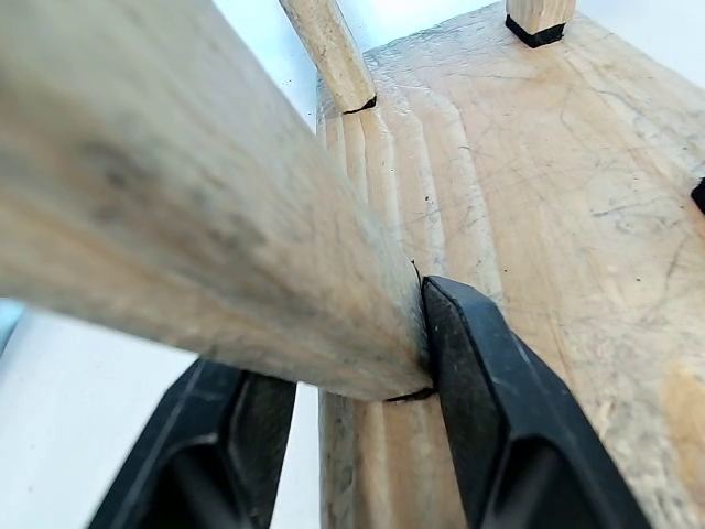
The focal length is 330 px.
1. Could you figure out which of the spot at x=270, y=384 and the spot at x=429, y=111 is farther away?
spot at x=429, y=111
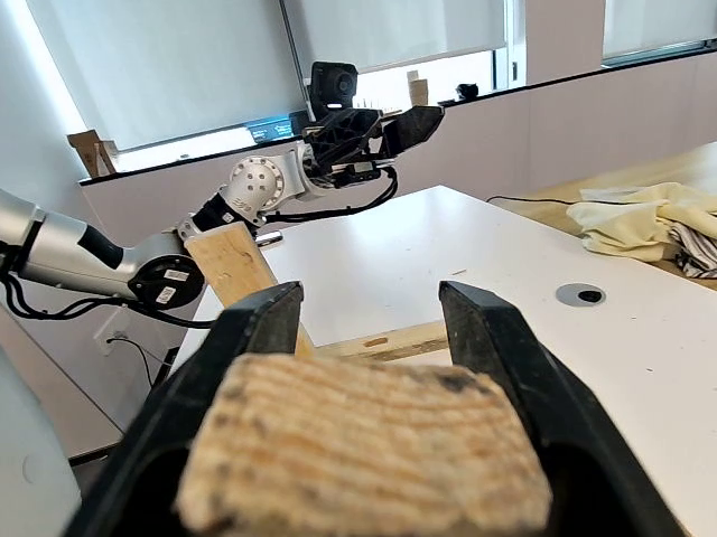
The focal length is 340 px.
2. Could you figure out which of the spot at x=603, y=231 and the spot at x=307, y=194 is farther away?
spot at x=603, y=231
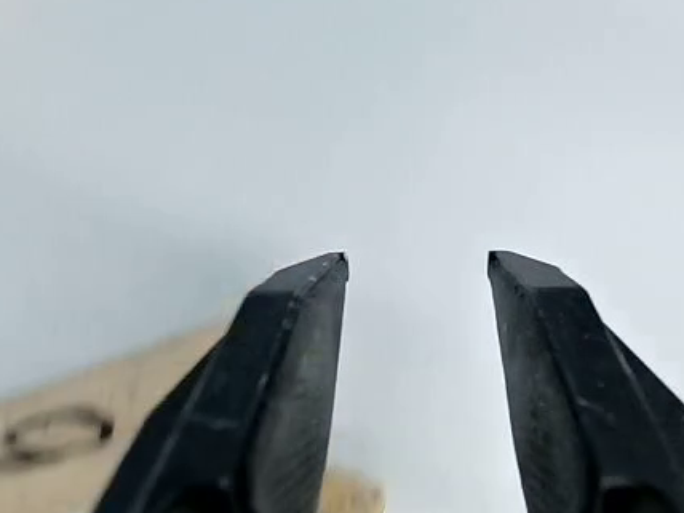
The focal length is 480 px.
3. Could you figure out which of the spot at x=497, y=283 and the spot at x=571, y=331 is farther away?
spot at x=497, y=283
